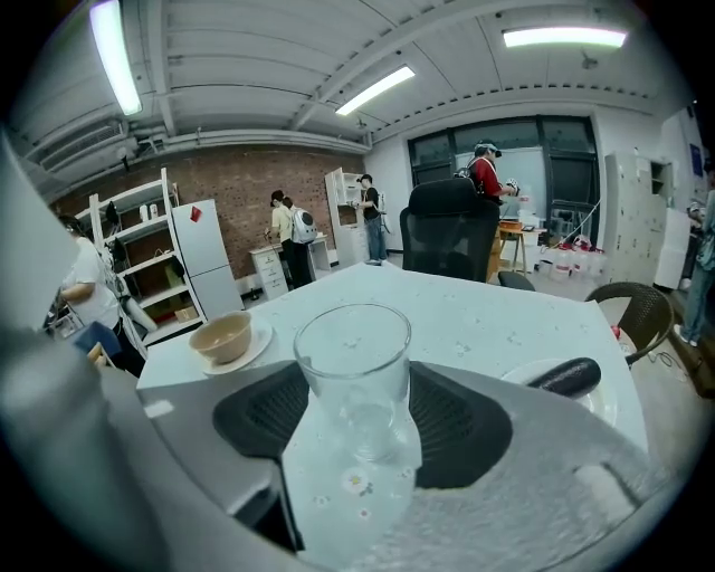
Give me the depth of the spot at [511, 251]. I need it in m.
Around 1.890 meters.
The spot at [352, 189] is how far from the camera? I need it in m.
About 3.265 meters.
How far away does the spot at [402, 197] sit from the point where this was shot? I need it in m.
The spot at [402, 197] sits about 3.354 meters away.
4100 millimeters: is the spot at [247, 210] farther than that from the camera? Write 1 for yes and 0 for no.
0
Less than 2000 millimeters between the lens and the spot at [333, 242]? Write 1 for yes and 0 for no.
0
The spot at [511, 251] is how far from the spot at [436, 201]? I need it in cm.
Close to 213.9 centimeters.
